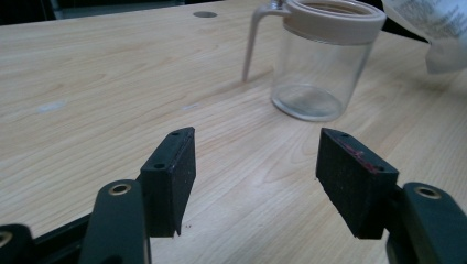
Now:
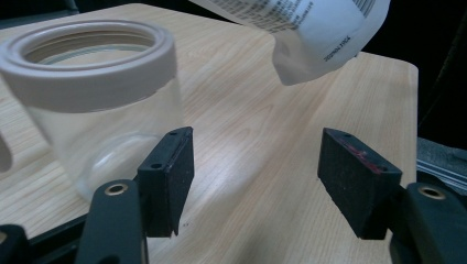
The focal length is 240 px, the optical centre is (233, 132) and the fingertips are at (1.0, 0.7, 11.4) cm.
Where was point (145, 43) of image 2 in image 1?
[357, 12]
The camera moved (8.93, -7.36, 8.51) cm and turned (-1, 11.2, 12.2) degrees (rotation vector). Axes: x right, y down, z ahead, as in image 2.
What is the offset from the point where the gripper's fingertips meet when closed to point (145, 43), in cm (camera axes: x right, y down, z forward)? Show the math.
Same point in image 1: (357, 12)
Lens distortion: small
With the camera's turn undone = (357, 12) rotated by (1, -11.2, -12.2) degrees = (277, -3)
Shift in x = 277 - 145 = 132 px
Pixels from centre = 277 - 233 = 44 px
Depth = (focal length · move right - pixels from centre · move ahead) / shift = (240 · 8.93 - 44 · 8.51) / 132 = (2143.2 - 374.44) / 132 = 1768.76 / 132 = 13.4 cm
Right of the camera = (x - centre x) · depth / focal length = (145 - 233) · 13.4 / 240 = -4.9 cm
Down from the camera = (y - centre y) · depth / focal length = (43 - 132) · 13.4 / 240 = -5.0 cm
Offset = (right, down, depth) - fingertips = (-4.9, -5.0, 13.4) - (1.0, 0.7, 11.4) = (-5.9, -5.7, 2.0) cm
Between the fingers? no
